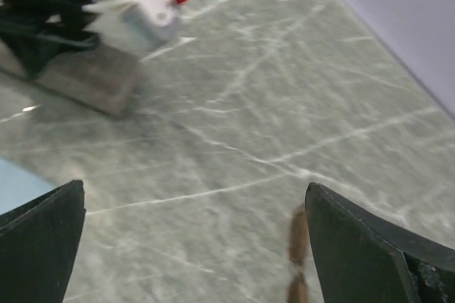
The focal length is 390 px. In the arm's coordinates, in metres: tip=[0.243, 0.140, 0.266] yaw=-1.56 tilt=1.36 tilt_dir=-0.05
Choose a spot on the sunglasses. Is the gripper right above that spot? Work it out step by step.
Sunglasses: at (299, 291)
Spot straight below the gripper: (135, 284)
Error right in the image: about 0.165 m
Error up in the image: about -0.004 m
Image right, in the arm's axes = (cos(yaw), sin(yaw)) = (cos(-1.56), sin(-1.56)) = (0.011, -1.000)
Image up, in the arm's axes = (-sin(yaw), cos(yaw)) = (1.000, 0.011)
Move = error right * image right + error up * image up = 0.165 * (0.011, -1.000) + (-0.004) * (1.000, 0.011) = (-0.002, -0.165) m
Goal = tip + move = (0.243, 0.140) + (-0.002, -0.165) = (0.241, -0.025) m
Distance to move = sqrt((-0.002)^2 + (-0.165)^2) = 0.165 m
Lined up (within 0.02 m)? 0.165 >= 0.02, so no
